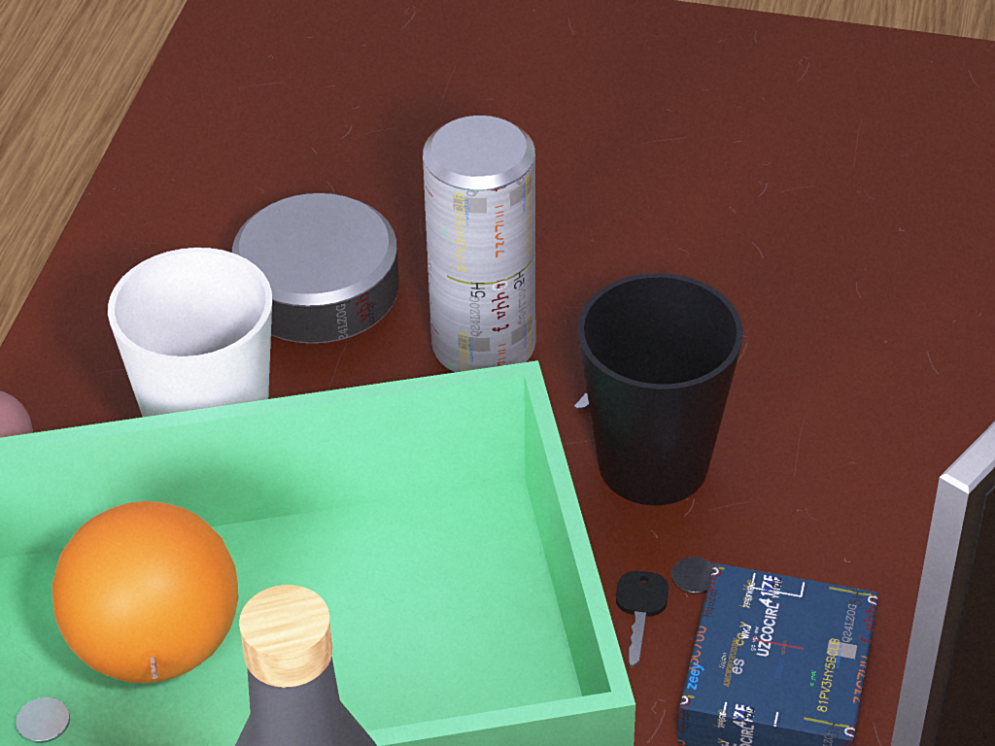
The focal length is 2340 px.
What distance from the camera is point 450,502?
111.9 cm

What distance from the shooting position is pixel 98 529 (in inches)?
39.69

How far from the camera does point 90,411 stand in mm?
1169

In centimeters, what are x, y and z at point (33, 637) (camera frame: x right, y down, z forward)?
(-21.1, 12.1, 106.5)

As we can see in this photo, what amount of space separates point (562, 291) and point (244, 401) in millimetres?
212

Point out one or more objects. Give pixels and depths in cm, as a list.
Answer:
- can [481, 243]: 110.9 cm

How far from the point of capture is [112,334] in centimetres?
120.7

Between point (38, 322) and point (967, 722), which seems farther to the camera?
point (38, 322)

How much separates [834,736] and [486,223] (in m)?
0.290

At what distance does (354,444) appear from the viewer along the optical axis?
1.088 m

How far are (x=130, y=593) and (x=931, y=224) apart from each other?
50.2 centimetres

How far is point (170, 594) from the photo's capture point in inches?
39.14

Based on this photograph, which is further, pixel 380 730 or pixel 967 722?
pixel 380 730

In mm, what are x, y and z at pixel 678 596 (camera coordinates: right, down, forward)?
(84, 103, 1080)

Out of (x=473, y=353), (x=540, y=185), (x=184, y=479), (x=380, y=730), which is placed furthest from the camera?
(x=540, y=185)

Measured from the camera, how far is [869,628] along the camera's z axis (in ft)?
3.382

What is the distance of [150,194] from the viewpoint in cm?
128.3

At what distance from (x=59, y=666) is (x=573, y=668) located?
231mm
